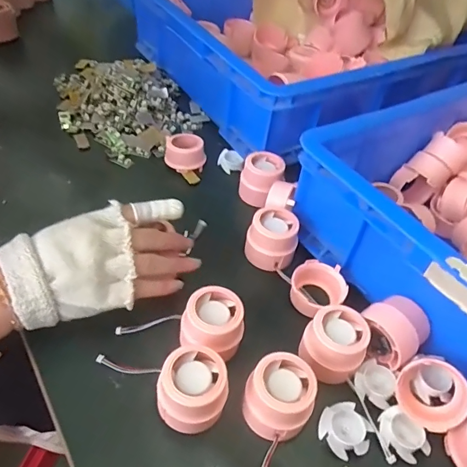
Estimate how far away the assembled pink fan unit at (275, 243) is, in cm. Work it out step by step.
Edge pixels: (270, 207), (270, 271)
Actual span ~ 6.9 cm
Apparent span = 271 - 207 = 64 px
Focal length ~ 420 px
Distance = focal length * actual span / apparent span = 420 * 6.9 / 64 = 45.3 cm
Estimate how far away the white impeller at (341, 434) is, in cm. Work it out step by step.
Edge pixels: (345, 401), (345, 461)
Actual span ~ 4.7 cm
Apparent span = 461 - 401 = 60 px
Distance = focal length * actual span / apparent span = 420 * 4.7 / 60 = 32.9 cm
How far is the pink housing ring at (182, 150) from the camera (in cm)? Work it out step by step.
Edge pixels: (164, 156), (206, 156)
Actual span ~ 5.5 cm
Apparent span = 206 - 164 = 42 px
Distance = focal length * actual span / apparent span = 420 * 5.5 / 42 = 55.0 cm
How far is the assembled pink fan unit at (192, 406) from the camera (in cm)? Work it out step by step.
Edge pixels: (192, 345), (192, 434)
Actual span ~ 6.7 cm
Apparent span = 434 - 345 = 89 px
Distance = focal length * actual span / apparent span = 420 * 6.7 / 89 = 31.6 cm
